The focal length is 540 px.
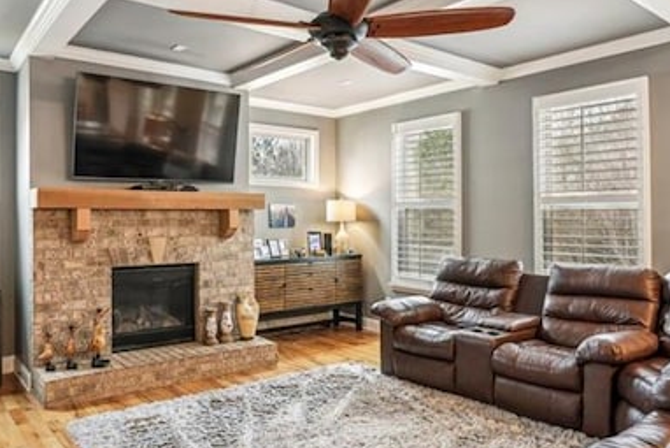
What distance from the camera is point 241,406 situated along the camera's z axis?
3.76 metres

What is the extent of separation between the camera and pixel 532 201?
5.10 m

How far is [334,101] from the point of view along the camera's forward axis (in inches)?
256

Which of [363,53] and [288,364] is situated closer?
[363,53]

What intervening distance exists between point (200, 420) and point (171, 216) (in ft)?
6.62

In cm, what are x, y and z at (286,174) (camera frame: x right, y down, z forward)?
(-61, -61, 671)

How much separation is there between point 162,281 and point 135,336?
528 millimetres

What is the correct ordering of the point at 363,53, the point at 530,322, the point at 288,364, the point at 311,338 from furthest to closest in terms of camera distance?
1. the point at 311,338
2. the point at 288,364
3. the point at 530,322
4. the point at 363,53

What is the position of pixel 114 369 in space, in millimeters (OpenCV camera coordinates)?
(-1706, 1126, 4145)

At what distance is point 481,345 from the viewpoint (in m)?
3.81

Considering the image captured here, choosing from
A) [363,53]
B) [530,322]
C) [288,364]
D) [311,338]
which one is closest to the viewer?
[363,53]

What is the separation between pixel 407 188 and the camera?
6274 millimetres

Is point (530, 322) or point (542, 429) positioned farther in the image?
point (530, 322)

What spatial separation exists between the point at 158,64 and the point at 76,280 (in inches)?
78.9

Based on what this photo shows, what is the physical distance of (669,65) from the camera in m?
4.23

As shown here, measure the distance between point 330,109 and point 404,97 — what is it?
112 centimetres

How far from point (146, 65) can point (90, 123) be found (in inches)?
29.6

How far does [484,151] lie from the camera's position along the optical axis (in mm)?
5498

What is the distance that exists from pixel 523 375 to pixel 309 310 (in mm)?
3154

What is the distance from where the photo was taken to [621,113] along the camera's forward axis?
4.50 meters

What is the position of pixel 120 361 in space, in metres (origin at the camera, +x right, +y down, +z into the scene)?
(-1.74, 1.11, 4.34)

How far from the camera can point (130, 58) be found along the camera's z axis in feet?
15.3

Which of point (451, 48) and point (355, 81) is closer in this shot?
point (451, 48)
